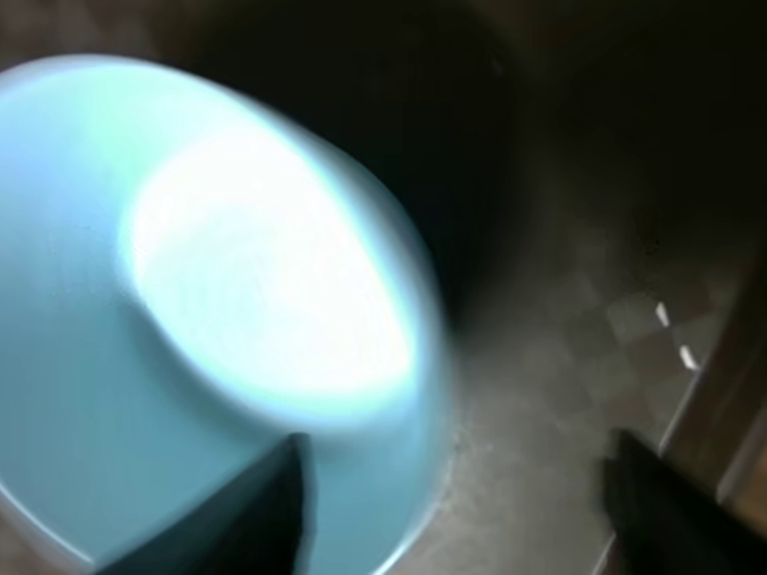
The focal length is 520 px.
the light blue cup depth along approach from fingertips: 2.8 centimetres
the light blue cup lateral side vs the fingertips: left
